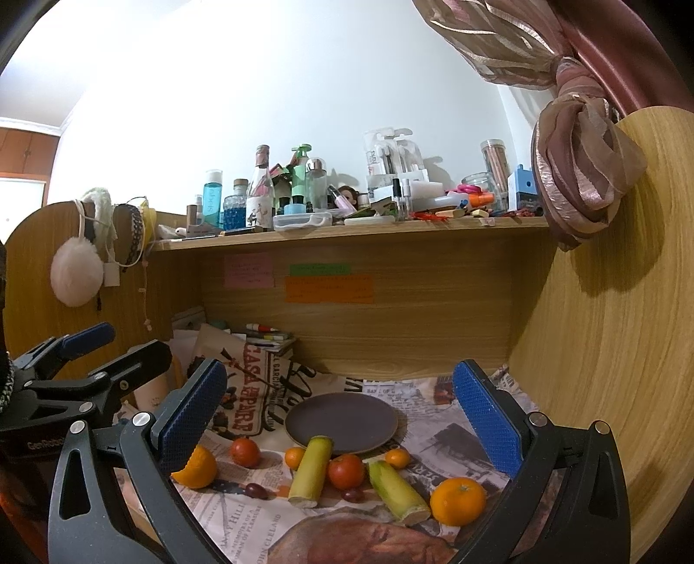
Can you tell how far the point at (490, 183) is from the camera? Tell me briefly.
Depth: 40.6 cm.
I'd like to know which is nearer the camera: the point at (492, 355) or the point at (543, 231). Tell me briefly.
Should be the point at (543, 231).
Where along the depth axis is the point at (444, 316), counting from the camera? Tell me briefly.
The depth is 54.8 cm.
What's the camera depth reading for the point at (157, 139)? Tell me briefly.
Close to 69.5 cm.
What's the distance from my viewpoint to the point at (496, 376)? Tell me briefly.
50.5 cm from the camera.
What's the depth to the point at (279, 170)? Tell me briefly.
The point at (279, 170) sits about 53.4 cm away.
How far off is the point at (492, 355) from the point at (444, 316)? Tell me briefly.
Somewhere around 15.3 cm.
